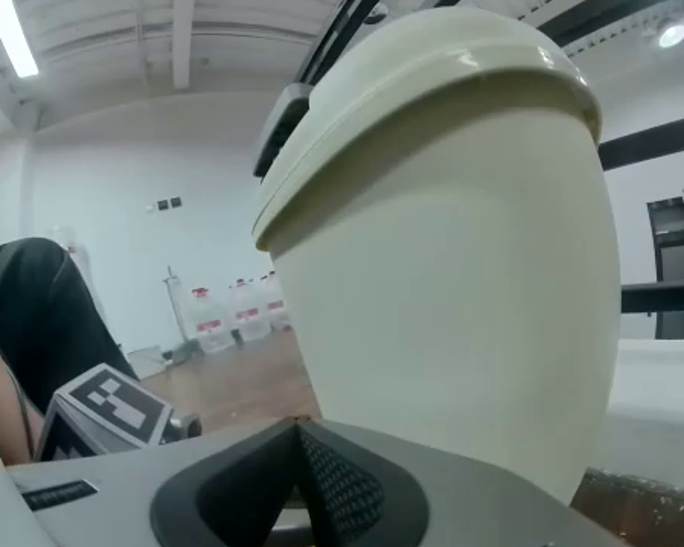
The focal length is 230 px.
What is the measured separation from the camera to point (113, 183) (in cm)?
148.7

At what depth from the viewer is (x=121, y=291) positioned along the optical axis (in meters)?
1.435

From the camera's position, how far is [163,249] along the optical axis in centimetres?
169.3

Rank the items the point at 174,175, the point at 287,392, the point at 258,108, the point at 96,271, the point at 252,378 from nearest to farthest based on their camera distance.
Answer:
1. the point at 287,392
2. the point at 252,378
3. the point at 96,271
4. the point at 174,175
5. the point at 258,108

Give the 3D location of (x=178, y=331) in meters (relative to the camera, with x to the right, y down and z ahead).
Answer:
(-1.413, 0.490, 1.648)

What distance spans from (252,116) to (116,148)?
151.6 centimetres

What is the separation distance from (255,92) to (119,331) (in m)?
3.038

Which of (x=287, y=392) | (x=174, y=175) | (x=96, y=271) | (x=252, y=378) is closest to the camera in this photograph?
(x=287, y=392)

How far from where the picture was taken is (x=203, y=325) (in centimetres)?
163.7

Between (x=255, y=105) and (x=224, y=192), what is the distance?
1243 millimetres

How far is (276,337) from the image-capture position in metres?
1.714

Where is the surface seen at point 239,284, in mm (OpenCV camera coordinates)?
(-904, 84, 1912)

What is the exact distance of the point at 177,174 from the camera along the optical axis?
183.2 cm

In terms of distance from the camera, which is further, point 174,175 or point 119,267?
point 174,175

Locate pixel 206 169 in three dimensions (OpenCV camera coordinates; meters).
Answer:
(-1.311, -1.084, 1.981)

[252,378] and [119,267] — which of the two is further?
[119,267]

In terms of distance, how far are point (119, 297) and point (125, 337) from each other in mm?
360

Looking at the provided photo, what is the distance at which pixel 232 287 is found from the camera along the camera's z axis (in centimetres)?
188.4

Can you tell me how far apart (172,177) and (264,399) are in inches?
88.23

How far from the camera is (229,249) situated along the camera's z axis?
1.991 m

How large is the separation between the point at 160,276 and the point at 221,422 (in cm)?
167.5

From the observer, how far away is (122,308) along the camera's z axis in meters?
1.419

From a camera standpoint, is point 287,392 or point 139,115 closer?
point 287,392
